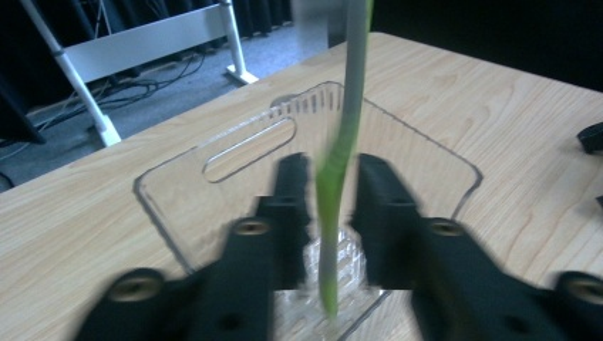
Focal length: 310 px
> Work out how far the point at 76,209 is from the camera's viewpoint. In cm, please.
Approx. 27.1 cm
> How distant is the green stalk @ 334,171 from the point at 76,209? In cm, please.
Approx. 27.2 cm
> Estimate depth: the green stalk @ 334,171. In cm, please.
Approx. 10.4 cm
